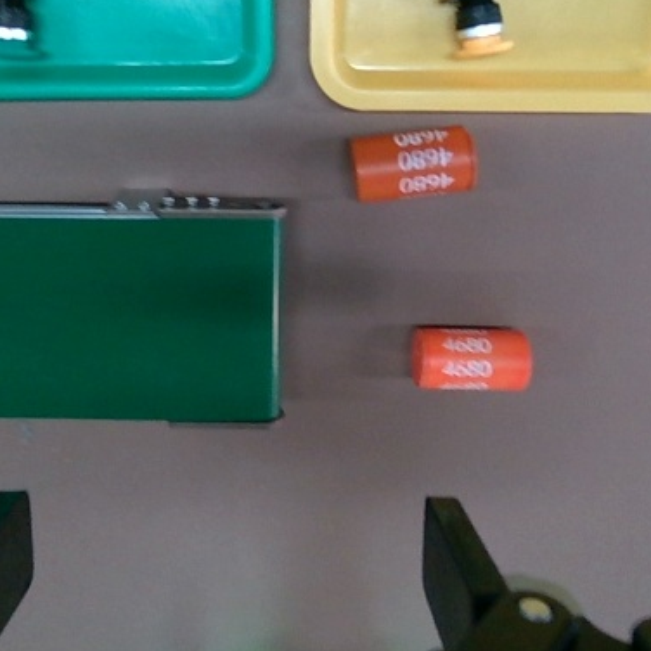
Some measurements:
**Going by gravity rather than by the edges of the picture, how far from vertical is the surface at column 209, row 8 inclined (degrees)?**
90

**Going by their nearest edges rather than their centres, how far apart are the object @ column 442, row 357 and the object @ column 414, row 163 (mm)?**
107

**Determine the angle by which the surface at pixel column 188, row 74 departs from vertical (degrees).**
33

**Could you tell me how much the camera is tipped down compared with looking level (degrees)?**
65

